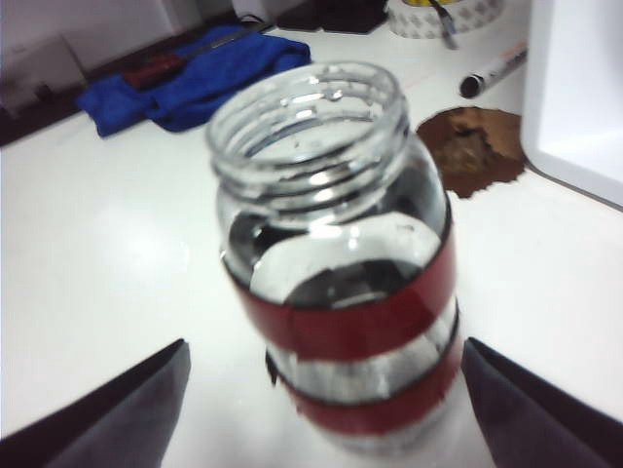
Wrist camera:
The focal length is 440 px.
The range from the camera to the surface at (66, 305) is 271mm.
Seen from the camera, the surface at (557, 87) lies at a depth of 224mm.
Measured from the camera, the surface at (205, 450) is 185mm away.
The z-distance from the camera to the surface at (185, 280) is 262mm.
A string stretched from the surface at (33, 25) to the surface at (205, 450) would measure 3725mm.
